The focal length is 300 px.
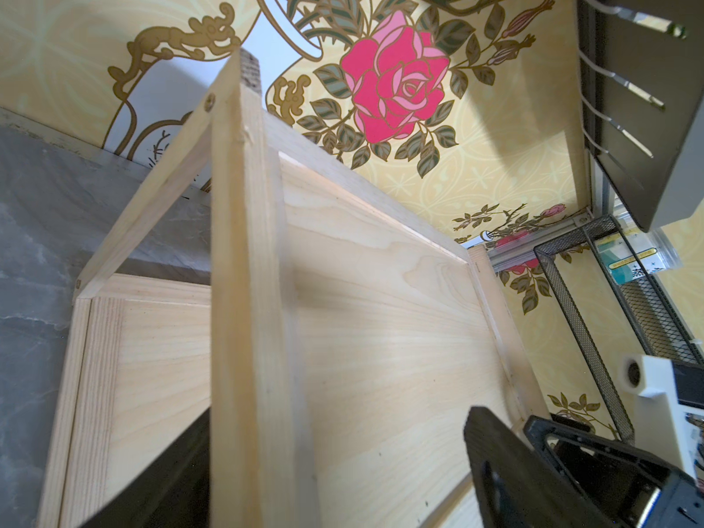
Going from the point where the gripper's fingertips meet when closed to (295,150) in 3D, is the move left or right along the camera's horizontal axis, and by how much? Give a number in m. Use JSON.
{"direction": "left", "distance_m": 0.022}

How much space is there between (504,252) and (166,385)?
0.715 m

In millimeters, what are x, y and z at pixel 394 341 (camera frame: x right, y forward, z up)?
(21, 147, -36)

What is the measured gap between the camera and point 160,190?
128 millimetres

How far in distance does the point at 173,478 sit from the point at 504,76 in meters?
0.392

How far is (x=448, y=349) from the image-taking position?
0.193m

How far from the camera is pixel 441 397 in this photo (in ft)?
0.544

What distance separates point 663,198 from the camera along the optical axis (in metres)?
0.253

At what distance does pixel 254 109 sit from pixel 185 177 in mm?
51

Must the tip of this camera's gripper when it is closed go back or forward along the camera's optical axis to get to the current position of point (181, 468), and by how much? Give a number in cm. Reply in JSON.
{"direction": "back", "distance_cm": 2.7}

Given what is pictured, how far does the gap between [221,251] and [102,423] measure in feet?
0.660

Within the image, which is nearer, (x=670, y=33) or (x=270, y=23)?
(x=670, y=33)

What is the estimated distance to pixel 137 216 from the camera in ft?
0.471

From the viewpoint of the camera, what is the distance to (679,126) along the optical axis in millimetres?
182

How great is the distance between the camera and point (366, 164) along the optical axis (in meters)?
0.385

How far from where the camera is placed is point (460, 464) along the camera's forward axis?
6.09 inches

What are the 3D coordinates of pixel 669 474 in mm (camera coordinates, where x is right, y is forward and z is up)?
(196, 191, -121)

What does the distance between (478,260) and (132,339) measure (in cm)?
31.9

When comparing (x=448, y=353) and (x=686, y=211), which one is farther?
(x=686, y=211)

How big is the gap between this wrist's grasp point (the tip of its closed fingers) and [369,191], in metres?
0.119

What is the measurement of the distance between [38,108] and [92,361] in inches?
8.43

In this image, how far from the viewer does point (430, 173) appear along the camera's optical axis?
43.0cm

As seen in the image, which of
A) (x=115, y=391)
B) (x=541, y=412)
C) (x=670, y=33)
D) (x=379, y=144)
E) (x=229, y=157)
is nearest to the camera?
(x=229, y=157)

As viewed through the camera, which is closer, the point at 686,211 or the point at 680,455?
the point at 680,455

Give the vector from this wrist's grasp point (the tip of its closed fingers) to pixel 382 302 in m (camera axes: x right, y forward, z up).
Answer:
(0.018, 0.056, 0.030)

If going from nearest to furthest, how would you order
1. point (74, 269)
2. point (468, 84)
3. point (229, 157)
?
point (229, 157), point (74, 269), point (468, 84)

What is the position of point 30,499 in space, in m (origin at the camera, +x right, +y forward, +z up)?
(-0.191, 0.172, -0.131)
